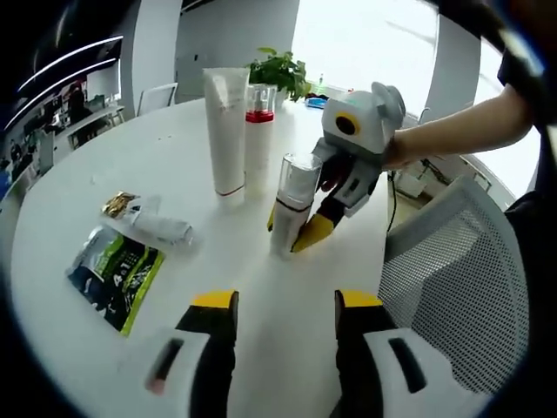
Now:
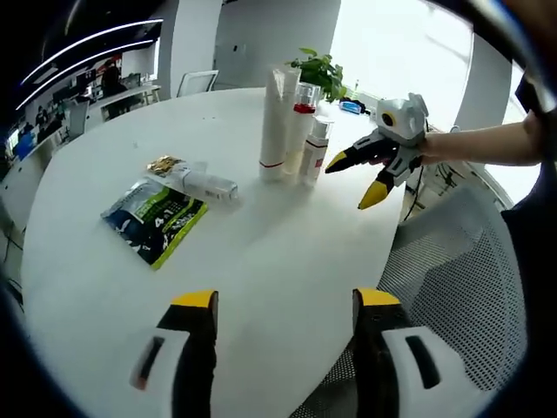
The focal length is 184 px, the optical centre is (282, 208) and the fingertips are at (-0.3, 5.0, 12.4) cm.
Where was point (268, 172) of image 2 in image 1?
[227, 201]
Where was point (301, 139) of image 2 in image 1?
[260, 154]
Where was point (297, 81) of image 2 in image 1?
[246, 86]
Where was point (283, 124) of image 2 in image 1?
[235, 140]
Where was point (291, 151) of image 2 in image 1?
[249, 170]
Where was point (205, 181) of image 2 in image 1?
[156, 225]
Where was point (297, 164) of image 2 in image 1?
[258, 184]
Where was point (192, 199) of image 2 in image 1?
[147, 248]
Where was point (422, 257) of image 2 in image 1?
[419, 265]
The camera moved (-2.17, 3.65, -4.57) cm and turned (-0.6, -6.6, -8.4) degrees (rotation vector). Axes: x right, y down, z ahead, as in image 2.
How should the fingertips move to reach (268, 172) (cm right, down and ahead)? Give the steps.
In image 1: (227, 201)
Lens distortion: small
With the camera's turn undone = (227, 201) rotated by (0.6, 6.6, 8.4) degrees = (251, 193)
Disparity in y = 193 - 172 = 21 px
Pixels from centre = 193 - 208 = -15 px
Depth = (focal length * move down - pixels from centre * move ahead) / disparity = (184 * 3.65 - (-15) * (-4.57)) / 21 = (671.6 - 68.55) / 21 = 603.05 / 21 = 28.7 cm
Right of the camera = (x - centre x) * depth / focal length = (268 - 282) * 28.7 / 184 = -2.2 cm
Down from the camera = (y - centre y) * depth / focal length = (172 - 208) * 28.7 / 184 = -5.6 cm
From the fingertips = (right, down, depth) - fingertips = (-2.2, -5.6, 28.7) - (-0.3, 5.0, 12.4) = (-1.9, -10.6, 16.3) cm
Between the fingers? no
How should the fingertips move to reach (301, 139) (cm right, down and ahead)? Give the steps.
In image 1: (260, 154)
Lens distortion: too large to triangulate
Depth by eye ~ 29.1 cm
Right of the camera ~ 3.2 cm
Down from the camera ~ -11.4 cm
From the fingertips = (right, down, depth) - fingertips = (3.2, -11.4, 29.1) - (-0.3, 5.0, 12.4) = (3.5, -16.4, 16.7) cm
Between the fingers? no
